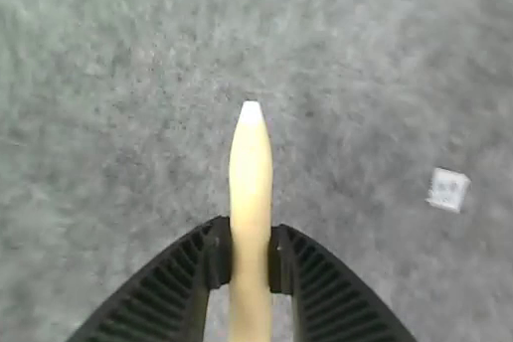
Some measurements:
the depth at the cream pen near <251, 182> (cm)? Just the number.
12.4
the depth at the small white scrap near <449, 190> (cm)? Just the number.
16.7
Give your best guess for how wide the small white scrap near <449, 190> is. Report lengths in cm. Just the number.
1.4
